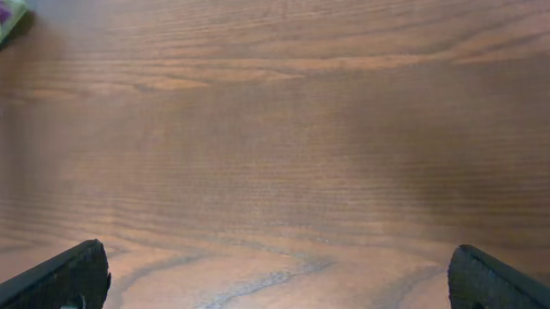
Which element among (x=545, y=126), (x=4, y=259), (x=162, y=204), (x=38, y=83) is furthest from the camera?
(x=38, y=83)

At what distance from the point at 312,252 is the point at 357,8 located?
258 mm

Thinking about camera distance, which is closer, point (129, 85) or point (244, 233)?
point (244, 233)

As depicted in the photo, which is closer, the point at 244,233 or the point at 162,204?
the point at 244,233

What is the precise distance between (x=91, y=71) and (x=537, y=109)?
0.486 metres

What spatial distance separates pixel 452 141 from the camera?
0.964 feet

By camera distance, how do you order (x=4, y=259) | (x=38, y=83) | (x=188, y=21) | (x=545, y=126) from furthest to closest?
1. (x=38, y=83)
2. (x=188, y=21)
3. (x=4, y=259)
4. (x=545, y=126)

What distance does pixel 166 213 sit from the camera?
341mm

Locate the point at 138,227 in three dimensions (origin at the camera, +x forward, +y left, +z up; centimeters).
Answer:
(34.3, 13.2, -7.0)

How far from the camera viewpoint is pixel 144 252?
33.1cm

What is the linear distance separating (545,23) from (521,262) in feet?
0.705

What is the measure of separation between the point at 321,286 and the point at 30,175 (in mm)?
355

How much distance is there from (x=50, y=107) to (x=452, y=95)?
46.1 cm

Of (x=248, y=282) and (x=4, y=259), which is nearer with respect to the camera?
(x=248, y=282)

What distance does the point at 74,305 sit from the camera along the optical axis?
84 mm

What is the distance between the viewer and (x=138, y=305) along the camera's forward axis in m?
0.313

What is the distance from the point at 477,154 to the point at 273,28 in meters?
0.245

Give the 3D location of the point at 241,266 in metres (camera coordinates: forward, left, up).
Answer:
(0.301, 0.028, -0.094)

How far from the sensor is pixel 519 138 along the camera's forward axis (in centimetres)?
28.0

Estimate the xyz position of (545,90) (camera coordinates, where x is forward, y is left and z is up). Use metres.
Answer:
(0.289, -0.224, 0.053)

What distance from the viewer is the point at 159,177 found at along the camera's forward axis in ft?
1.175

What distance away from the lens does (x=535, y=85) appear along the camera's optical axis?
0.959 feet

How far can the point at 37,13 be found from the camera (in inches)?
21.28
